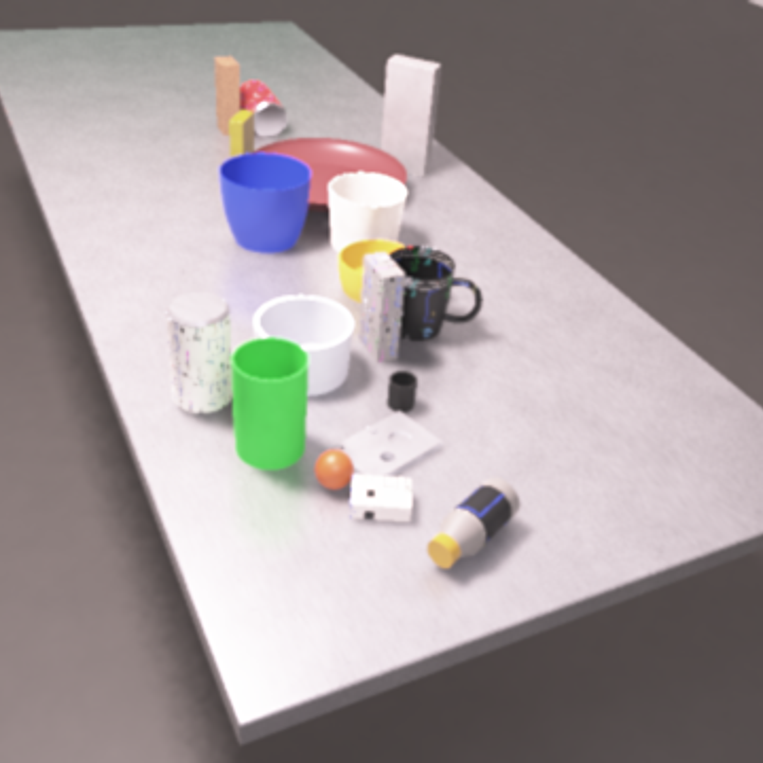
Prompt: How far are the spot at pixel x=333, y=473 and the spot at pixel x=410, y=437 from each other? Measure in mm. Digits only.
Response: 125

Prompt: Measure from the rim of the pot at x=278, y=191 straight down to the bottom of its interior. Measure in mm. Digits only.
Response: 100

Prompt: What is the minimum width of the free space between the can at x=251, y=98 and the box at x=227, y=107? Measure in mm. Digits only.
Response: 16

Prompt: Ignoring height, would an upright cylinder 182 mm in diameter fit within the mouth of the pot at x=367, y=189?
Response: No

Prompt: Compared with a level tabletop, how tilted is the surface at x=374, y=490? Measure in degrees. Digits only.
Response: 0

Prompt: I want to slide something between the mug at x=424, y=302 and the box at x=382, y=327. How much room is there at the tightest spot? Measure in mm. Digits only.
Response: 11

